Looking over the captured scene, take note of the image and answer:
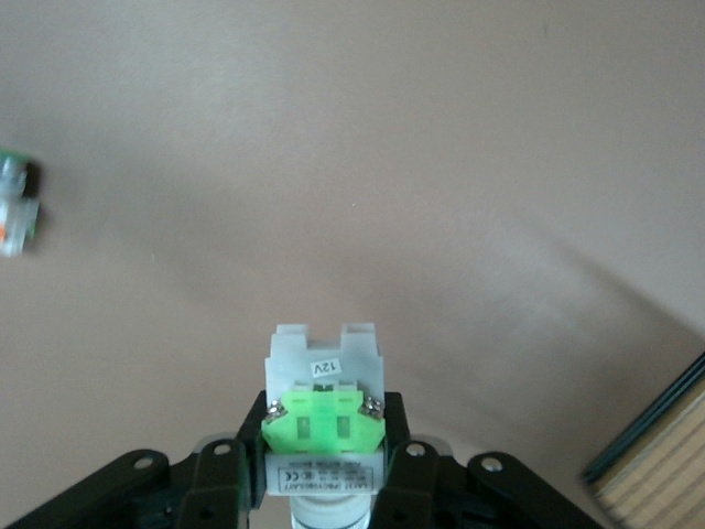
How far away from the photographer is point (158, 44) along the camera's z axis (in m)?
0.275

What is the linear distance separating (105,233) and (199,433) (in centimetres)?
16.9

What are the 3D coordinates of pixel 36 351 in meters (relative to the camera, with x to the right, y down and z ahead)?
(-0.238, 0.061, 0.316)

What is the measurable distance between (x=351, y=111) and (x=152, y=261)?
0.176m

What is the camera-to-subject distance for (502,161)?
302 mm

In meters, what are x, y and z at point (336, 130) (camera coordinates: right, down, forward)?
(-0.013, -0.095, 0.292)

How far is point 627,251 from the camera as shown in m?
0.320

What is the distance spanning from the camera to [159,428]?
33.3cm

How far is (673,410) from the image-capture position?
340mm

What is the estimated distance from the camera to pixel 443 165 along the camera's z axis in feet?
0.985

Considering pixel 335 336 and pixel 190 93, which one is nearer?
pixel 190 93

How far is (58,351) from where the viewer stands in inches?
12.46

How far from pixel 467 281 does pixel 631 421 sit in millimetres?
190

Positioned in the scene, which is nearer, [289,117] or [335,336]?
[289,117]

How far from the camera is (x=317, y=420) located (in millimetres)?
127

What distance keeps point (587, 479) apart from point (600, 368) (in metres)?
0.100
